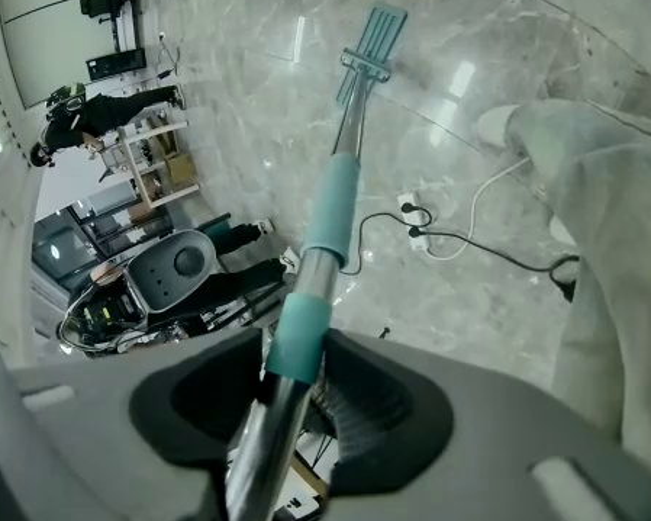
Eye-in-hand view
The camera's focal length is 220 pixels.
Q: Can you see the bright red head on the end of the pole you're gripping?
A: The head on the end of the pole is teal, not red.
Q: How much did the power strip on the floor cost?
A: I can't tell from a photo.
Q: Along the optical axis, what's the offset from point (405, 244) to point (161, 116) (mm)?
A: About 1559 mm
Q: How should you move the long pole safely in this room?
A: Keep a firm grip and swing it slowly, staying clear of the people and the cables on the floor.
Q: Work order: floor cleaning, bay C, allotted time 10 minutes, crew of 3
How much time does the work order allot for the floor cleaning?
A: 10 minutes
